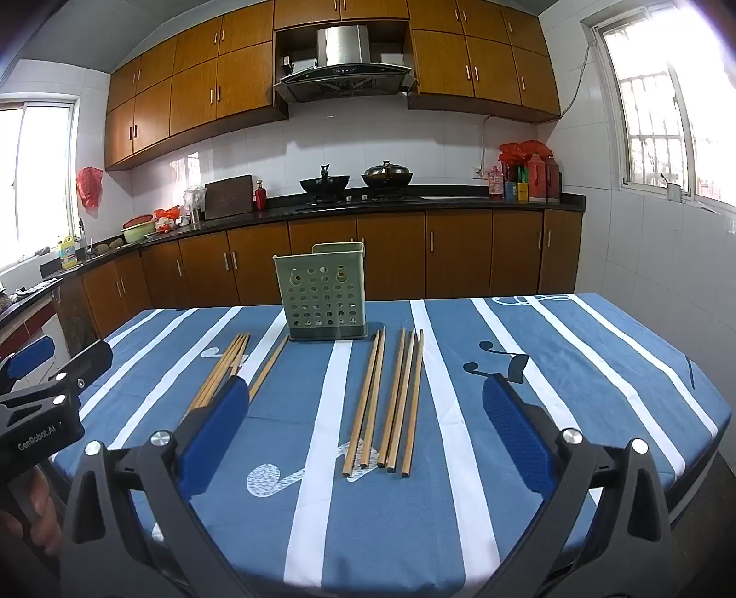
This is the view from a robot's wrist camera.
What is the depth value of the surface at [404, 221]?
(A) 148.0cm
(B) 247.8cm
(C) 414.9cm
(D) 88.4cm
(A) 148.0cm
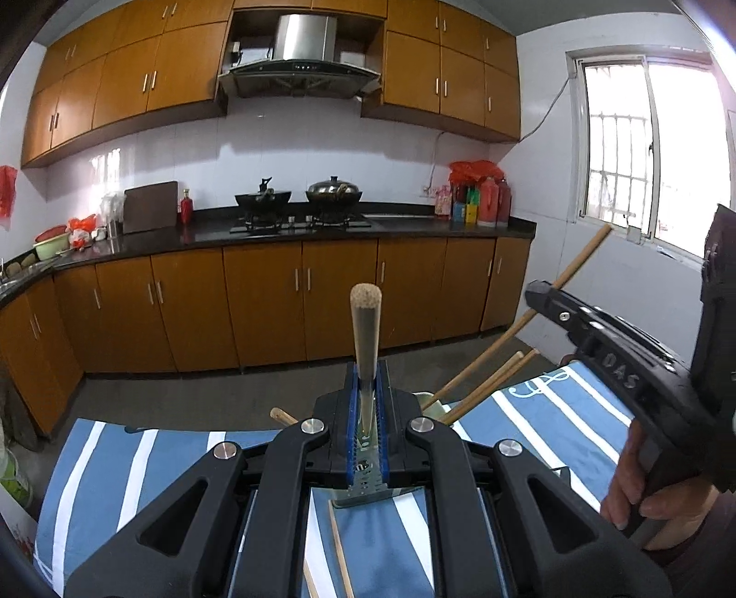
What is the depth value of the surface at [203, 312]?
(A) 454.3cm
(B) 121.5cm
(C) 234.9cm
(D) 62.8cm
(B) 121.5cm
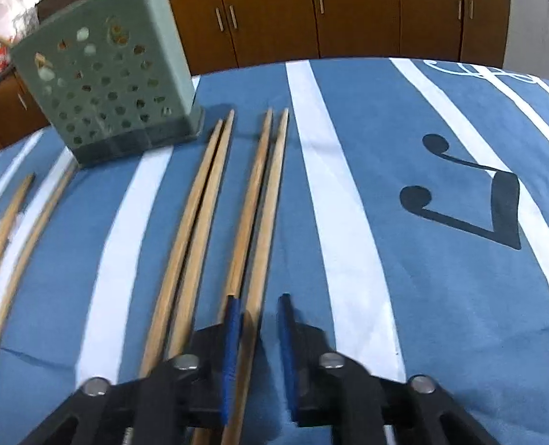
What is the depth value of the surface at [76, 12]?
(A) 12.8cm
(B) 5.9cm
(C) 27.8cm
(A) 12.8cm
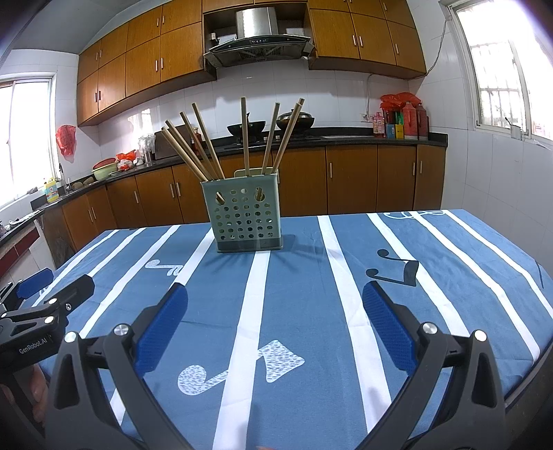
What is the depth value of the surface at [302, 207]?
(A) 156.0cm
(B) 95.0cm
(A) 156.0cm
